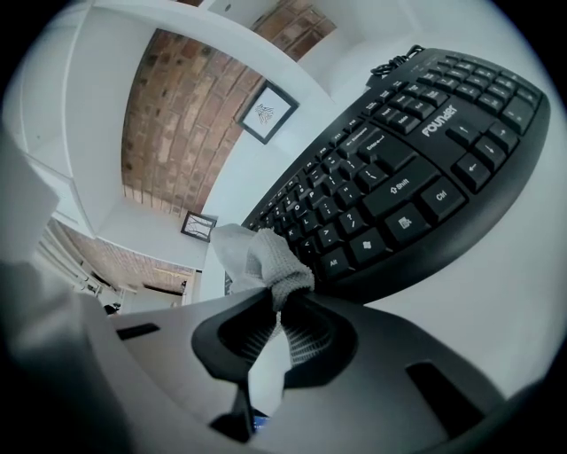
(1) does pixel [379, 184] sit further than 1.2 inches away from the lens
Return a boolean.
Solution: true
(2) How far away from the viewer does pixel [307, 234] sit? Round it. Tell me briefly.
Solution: Pixel [307, 234] appears at a camera distance of 4 inches.
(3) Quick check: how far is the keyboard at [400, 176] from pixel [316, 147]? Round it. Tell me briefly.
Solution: Straight-line distance, the keyboard at [400, 176] to pixel [316, 147]: 4 inches.
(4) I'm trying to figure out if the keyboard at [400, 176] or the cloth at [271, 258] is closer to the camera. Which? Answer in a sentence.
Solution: In the depth comparison of the keyboard at [400, 176] and the cloth at [271, 258], the closer one is the keyboard.
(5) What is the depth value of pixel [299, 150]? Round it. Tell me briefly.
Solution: The z-distance from the camera to pixel [299, 150] is 8 inches.
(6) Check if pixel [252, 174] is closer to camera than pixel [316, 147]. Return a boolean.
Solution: false
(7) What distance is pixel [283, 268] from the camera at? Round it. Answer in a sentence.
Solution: The estimated depth of pixel [283, 268] from the camera is 4 inches.
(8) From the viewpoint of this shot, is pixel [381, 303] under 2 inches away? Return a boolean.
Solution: false
